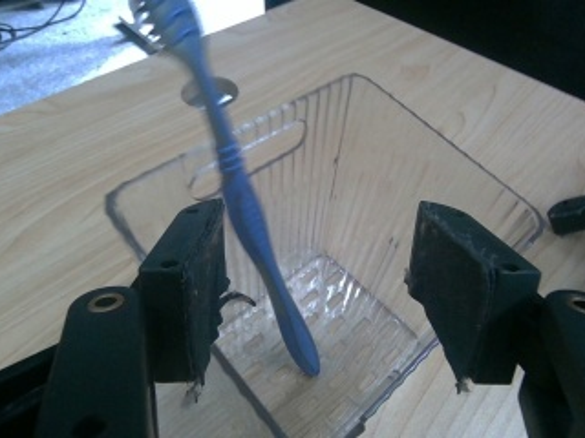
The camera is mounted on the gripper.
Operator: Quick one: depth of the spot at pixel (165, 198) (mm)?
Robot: About 124 mm from the camera.
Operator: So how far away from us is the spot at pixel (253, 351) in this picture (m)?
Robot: The depth is 0.203 m.
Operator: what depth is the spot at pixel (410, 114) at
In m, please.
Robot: 0.148 m or so.
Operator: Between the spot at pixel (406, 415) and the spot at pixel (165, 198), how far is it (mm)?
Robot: roughly 151 mm
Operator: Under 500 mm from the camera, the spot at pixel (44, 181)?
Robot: Yes.
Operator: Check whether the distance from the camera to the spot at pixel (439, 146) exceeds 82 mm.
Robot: Yes.
